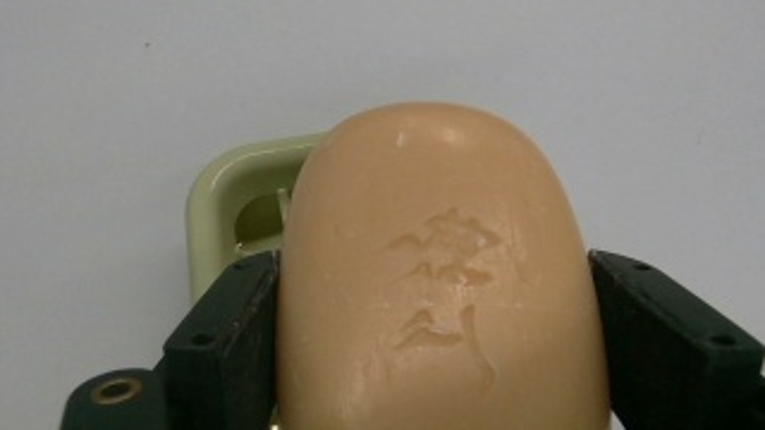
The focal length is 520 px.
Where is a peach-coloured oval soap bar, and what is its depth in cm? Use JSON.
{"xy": [445, 390], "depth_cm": 7.1}
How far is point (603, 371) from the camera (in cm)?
8.3
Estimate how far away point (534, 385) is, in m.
0.073
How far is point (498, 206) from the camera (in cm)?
8.3
